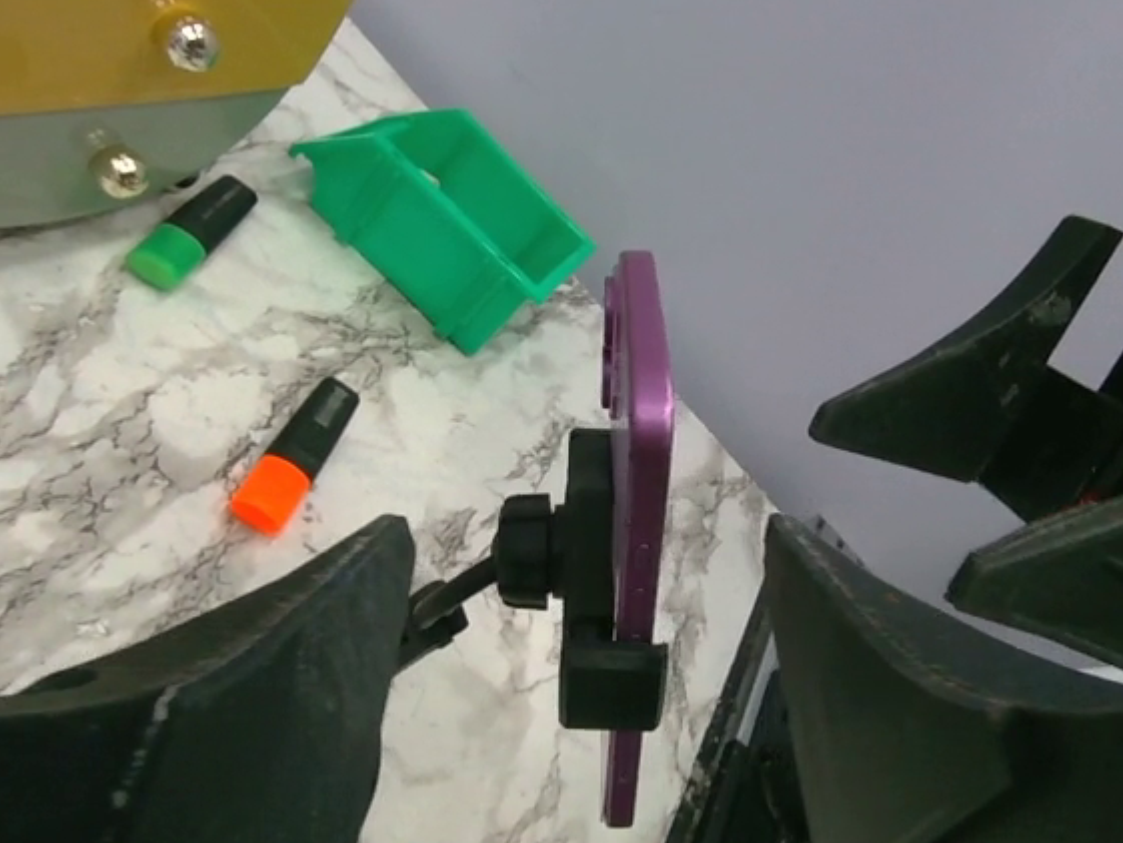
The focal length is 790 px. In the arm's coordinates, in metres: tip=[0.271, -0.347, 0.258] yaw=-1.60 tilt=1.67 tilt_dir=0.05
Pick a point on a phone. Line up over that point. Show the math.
Phone: at (637, 343)
Where the gripper would land: (587, 533)
Error right in the image ≈ -0.013 m, ignoring height (the point only appears right of the landing spot because of the viewpoint)
Error up in the image ≈ 0.020 m
Image right, in the arm's axes = (cos(yaw), sin(yaw)) = (cos(-1.60), sin(-1.60)) = (-0.029, -1.000)
Image up, in the arm's axes = (-sin(yaw), cos(yaw)) = (1.000, -0.029)
Move = error right × image right + error up × image up = -0.013 × (-0.029, -1.000) + 0.020 × (1.000, -0.029) = (0.020, 0.012) m
Goal = tip + move = (0.271, -0.347) + (0.020, 0.012) = (0.291, -0.335) m
Length of the move = √(0.020² + 0.012²) = 0.023 m
Lined up before moving (within 0.02 m)? 0.023 ≥ 0.02, so no
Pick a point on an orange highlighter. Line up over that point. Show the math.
Orange highlighter: at (271, 493)
Where the gripper would land: (587, 533)
Error right in the image ≈ -0.020 m
Error up in the image ≈ 0.153 m
Image right, in the arm's axes = (cos(yaw), sin(yaw)) = (cos(-1.60), sin(-1.60)) = (-0.029, -1.000)
Image up, in the arm's axes = (-sin(yaw), cos(yaw)) = (1.000, -0.029)
Move = error right × image right + error up × image up = -0.020 × (-0.029, -1.000) + 0.153 × (1.000, -0.029) = (0.154, 0.016) m
Goal = tip + move = (0.271, -0.347) + (0.154, 0.016) = (0.425, -0.331) m
Length of the move = √(0.154² + 0.016²) = 0.155 m
Lined up before moving (within 0.02 m)? 0.155 ≥ 0.02, so no
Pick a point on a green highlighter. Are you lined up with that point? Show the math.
Green highlighter: at (179, 245)
Where the gripper would land: (587, 533)
Error right in the image ≈ -0.114 m
Error up in the image ≈ 0.268 m
Image right, in the arm's axes = (cos(yaw), sin(yaw)) = (cos(-1.60), sin(-1.60)) = (-0.029, -1.000)
Image up, in the arm's axes = (-sin(yaw), cos(yaw)) = (1.000, -0.029)
Move = error right × image right + error up × image up = -0.114 × (-0.029, -1.000) + 0.268 × (1.000, -0.029) = (0.271, 0.106) m
Goal = tip + move = (0.271, -0.347) + (0.271, 0.106) = (0.542, -0.241) m
Length of the move = √(0.271² + 0.106²) = 0.291 m
Lined up (within 0.02 m)? 0.291 ≥ 0.02, so no
